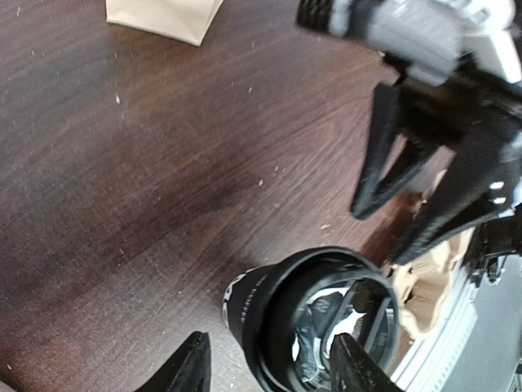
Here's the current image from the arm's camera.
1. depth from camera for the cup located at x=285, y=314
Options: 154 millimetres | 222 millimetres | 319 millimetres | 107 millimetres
107 millimetres
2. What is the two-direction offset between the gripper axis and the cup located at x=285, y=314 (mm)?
right by 6 millimetres and up by 1 millimetre
